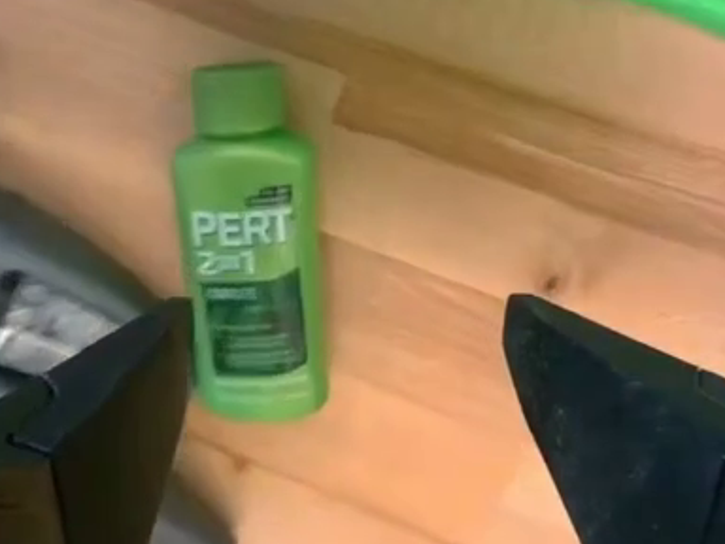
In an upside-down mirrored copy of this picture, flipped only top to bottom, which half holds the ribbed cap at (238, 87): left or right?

left

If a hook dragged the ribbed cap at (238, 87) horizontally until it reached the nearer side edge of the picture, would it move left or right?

left

